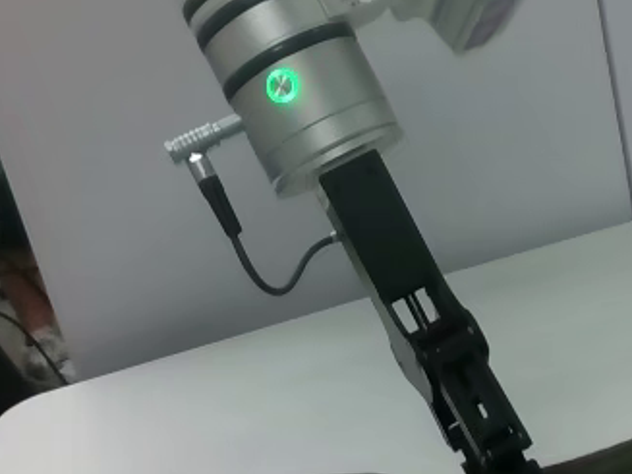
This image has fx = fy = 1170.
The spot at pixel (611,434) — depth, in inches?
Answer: Its depth is about 20.3 in.
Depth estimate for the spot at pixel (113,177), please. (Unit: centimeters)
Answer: Around 76.1 cm.
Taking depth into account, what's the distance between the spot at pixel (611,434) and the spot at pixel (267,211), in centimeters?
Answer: roughly 32.4 cm
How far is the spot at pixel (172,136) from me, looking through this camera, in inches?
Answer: Somewhere near 29.8 in.
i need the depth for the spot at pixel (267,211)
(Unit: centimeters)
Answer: Looks like 77.5 cm.
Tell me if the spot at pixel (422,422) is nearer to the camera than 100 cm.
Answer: yes
